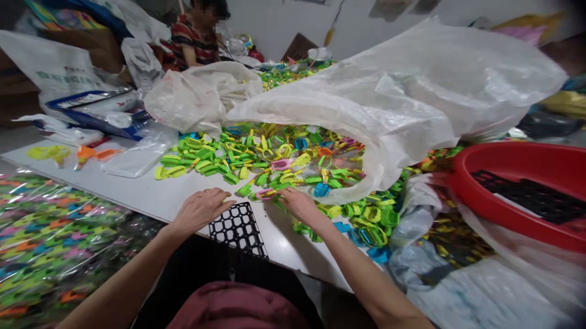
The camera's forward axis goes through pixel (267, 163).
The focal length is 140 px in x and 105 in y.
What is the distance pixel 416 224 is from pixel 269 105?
61.6 centimetres

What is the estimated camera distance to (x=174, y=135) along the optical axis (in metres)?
0.50

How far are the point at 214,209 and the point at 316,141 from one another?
0.44 m

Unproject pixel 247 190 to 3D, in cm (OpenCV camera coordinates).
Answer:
(-6.3, 11.5, 45.4)

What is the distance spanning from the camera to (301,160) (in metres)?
0.47

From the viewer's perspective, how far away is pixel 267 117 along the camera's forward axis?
47.1 cm

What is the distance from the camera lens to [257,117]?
1.583 ft

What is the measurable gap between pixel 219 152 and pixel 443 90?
67.0cm

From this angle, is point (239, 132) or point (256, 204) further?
point (239, 132)

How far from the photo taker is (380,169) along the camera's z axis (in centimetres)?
38.1

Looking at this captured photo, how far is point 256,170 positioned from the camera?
51.8cm

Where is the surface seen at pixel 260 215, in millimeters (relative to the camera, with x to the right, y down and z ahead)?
(-19, 196, 404)

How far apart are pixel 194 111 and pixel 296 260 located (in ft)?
2.07

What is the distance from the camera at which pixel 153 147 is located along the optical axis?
515mm

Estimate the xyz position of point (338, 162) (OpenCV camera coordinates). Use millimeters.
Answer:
(237, -7, 472)

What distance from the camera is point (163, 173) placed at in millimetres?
461

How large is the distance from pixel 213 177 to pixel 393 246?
1.847ft

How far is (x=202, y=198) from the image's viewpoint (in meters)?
0.29

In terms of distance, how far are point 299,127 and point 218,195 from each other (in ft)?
1.38
